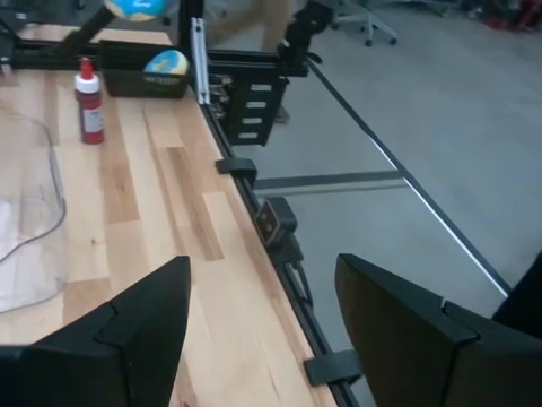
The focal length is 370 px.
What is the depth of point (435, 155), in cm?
239.2
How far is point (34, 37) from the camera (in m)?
0.707
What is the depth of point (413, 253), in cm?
174.8
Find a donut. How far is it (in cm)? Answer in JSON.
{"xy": [168, 62], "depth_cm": 62.9}
